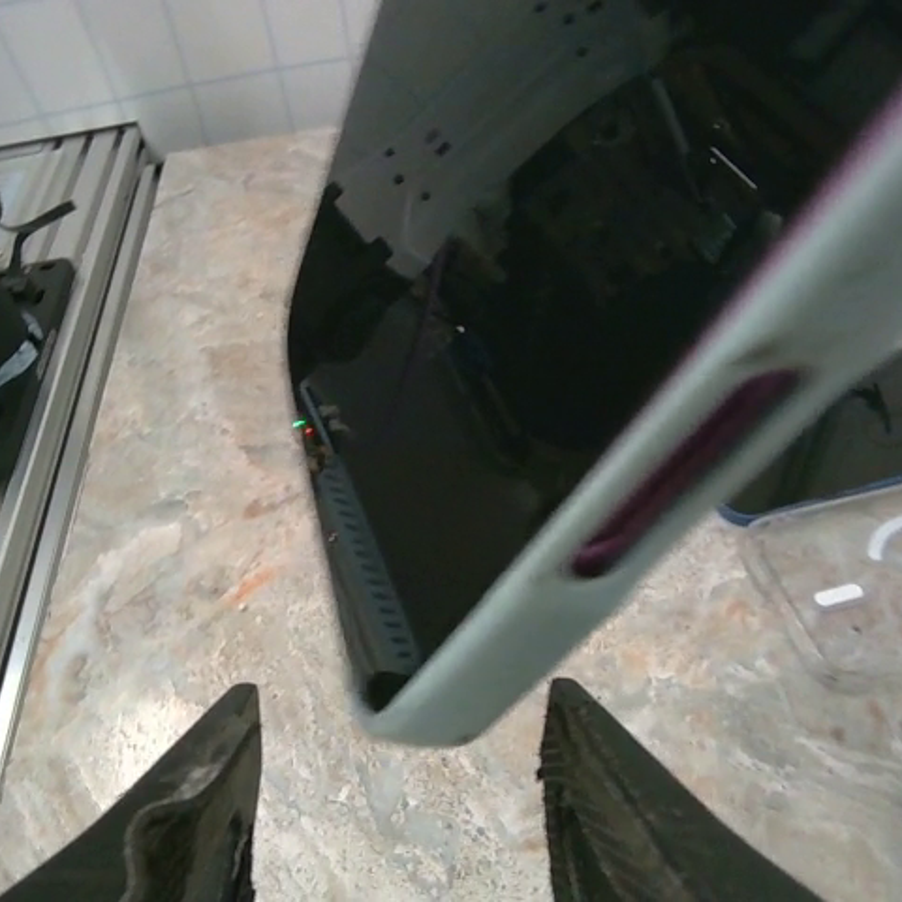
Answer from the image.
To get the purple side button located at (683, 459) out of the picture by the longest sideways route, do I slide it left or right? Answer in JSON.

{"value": "left"}

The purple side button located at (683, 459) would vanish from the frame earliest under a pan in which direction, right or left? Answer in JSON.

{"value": "left"}

